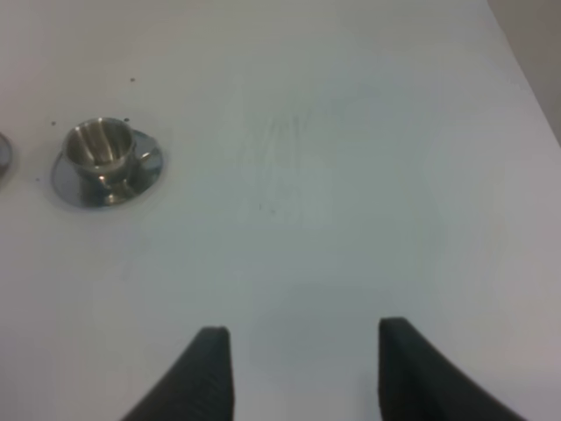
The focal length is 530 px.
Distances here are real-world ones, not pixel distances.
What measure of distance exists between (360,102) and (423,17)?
17.7cm

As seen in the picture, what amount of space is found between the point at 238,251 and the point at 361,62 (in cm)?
27.9

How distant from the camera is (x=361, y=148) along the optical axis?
0.517 meters

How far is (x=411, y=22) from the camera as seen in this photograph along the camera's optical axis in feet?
2.113

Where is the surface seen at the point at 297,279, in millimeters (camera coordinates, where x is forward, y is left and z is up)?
(428, -12, -55)

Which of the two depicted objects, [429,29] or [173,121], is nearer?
[173,121]

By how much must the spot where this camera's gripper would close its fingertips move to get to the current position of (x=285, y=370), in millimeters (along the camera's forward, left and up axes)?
(263, 0, -84)

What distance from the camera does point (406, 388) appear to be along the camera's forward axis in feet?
0.311

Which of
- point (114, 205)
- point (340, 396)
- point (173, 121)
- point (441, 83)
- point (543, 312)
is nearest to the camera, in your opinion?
point (340, 396)

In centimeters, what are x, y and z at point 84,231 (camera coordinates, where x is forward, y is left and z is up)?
(45.1, 16.6, -1.7)

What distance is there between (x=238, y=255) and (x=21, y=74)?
32.3 centimetres

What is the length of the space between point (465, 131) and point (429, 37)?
0.154 meters

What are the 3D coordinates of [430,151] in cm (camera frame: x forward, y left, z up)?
(51.8, -14.3, 5.8)

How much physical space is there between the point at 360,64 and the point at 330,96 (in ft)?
0.210

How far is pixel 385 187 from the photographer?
489 mm

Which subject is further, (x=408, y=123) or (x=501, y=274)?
(x=408, y=123)

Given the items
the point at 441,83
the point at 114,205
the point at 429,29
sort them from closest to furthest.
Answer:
the point at 114,205 → the point at 441,83 → the point at 429,29

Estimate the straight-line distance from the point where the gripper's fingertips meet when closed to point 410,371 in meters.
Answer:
0.034

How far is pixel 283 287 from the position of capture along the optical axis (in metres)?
0.423

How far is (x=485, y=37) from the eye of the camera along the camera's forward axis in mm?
630

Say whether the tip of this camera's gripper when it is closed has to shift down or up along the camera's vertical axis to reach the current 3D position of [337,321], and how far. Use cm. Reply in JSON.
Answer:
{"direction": "down", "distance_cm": 5.4}

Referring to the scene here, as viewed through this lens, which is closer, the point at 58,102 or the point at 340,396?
the point at 340,396

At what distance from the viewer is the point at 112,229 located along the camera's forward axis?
0.453 meters

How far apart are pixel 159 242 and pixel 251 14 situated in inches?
13.15

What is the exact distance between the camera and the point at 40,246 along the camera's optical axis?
44.0 centimetres

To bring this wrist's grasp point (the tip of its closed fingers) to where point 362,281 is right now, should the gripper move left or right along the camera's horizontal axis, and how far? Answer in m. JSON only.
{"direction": "right", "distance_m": 0.062}

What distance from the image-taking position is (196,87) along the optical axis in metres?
0.564
